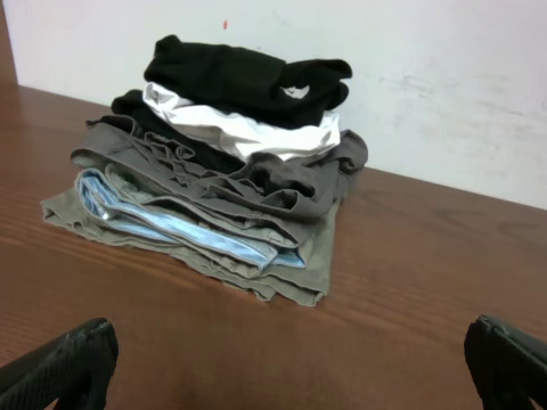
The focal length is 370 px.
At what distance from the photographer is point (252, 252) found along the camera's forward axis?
0.322 metres

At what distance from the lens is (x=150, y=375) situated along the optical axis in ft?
0.836

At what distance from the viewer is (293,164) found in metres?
0.357

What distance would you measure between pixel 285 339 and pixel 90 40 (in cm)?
56.4

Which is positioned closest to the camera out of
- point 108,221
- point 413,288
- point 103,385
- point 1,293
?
point 103,385

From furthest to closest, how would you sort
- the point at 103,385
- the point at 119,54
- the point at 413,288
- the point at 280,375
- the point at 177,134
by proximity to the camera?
the point at 119,54 → the point at 177,134 → the point at 413,288 → the point at 280,375 → the point at 103,385

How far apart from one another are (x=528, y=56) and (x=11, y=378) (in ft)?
2.068

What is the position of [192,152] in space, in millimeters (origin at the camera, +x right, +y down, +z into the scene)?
(-86, -56, 400)

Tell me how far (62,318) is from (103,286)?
1.55 inches

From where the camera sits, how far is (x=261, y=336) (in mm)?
295

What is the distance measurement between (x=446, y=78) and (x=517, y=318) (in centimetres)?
34.4

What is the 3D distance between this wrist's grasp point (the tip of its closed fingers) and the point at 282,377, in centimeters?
19.5

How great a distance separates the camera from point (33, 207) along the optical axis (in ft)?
1.269

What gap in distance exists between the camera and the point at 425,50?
1.685 ft

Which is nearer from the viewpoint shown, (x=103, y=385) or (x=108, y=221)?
(x=103, y=385)

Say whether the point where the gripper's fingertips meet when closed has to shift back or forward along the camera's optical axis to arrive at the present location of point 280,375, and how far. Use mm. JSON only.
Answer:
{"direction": "forward", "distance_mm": 174}

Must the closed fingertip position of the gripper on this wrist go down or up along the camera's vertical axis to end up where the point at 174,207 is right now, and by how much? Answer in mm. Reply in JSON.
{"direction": "up", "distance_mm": 31}

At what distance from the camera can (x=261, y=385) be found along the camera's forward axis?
0.260 meters

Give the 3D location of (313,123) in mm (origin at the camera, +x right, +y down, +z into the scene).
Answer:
(44, -88, 401)

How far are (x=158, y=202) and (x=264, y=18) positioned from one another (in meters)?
0.340

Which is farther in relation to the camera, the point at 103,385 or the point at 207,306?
the point at 207,306

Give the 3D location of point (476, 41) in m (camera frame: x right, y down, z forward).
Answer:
(0.282, -0.227, 0.495)

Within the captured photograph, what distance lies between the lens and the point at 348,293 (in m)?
0.352

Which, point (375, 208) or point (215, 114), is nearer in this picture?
point (215, 114)

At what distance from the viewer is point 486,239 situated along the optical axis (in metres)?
0.479

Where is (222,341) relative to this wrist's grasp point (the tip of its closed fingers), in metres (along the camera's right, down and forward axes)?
(-0.043, 0.071, 0.192)

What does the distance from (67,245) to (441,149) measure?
0.528 meters
